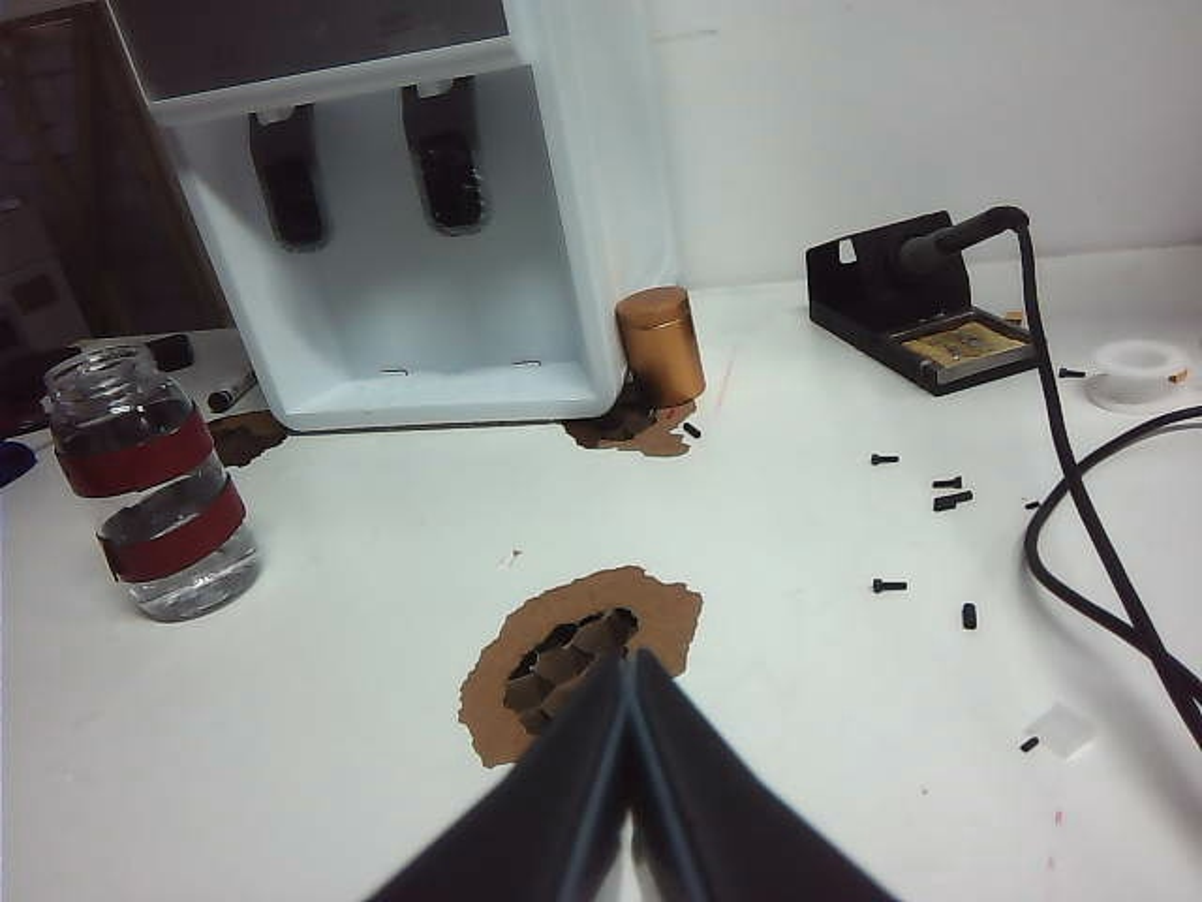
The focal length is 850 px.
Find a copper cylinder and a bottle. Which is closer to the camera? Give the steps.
Copper cylinder: pixel (652, 318), depth ≈ 53.2 cm
Bottle: pixel (136, 451), depth ≈ 39.0 cm
Comparison: 39.0 < 53.2
Closer to the camera: bottle
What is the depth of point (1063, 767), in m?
0.277
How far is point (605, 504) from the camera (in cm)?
46.4
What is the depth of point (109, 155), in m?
1.973
